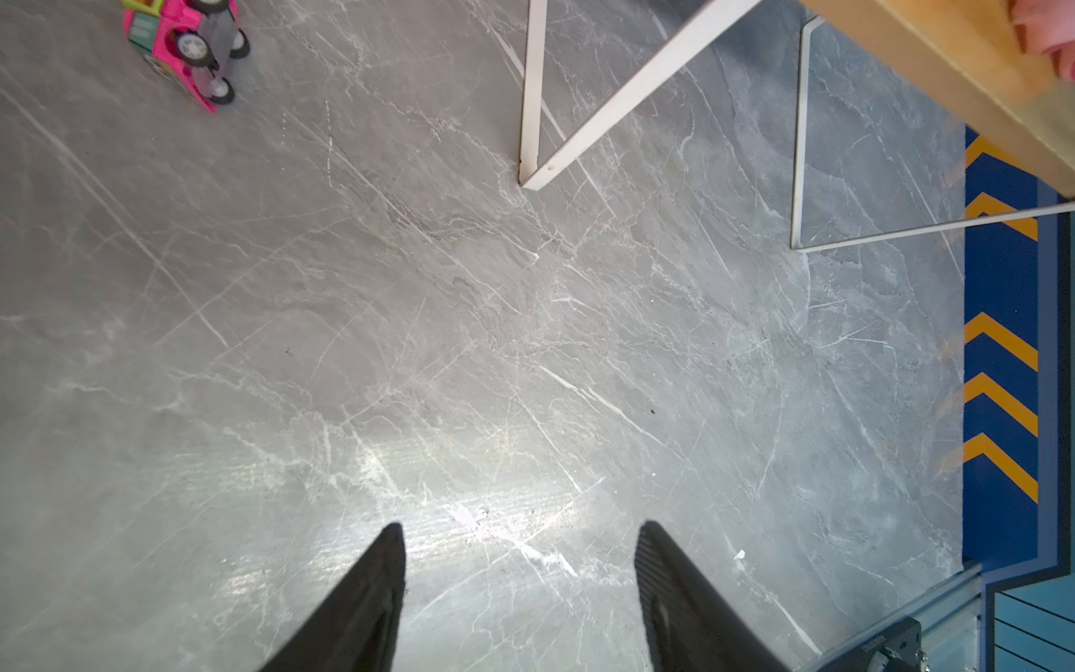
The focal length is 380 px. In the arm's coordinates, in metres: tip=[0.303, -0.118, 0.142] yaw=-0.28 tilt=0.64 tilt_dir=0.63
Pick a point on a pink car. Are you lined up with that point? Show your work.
Pink car: pixel (179, 45)
Spot straight below the gripper: (423, 432)
Offset right in the picture: about -0.100 m
Offset up in the picture: about 0.156 m
Picture right, in the arm's axes = (cos(yaw), sin(yaw)) = (cos(-0.28), sin(-0.28)) = (0.961, -0.276)
Picture up, in the arm's axes = (-sin(yaw), cos(yaw)) = (0.276, 0.961)
Move = offset right * picture right + offset up * picture up = -0.100 * (0.961, -0.276) + 0.156 * (0.276, 0.961) = (-0.053, 0.178) m
Target = tip + move = (0.303, -0.118) + (-0.053, 0.178) = (0.250, 0.060) m
Distance to move = sqrt((-0.053)^2 + 0.178^2) = 0.186 m
Lined up (within 0.02 m)? 0.186 >= 0.02, so no
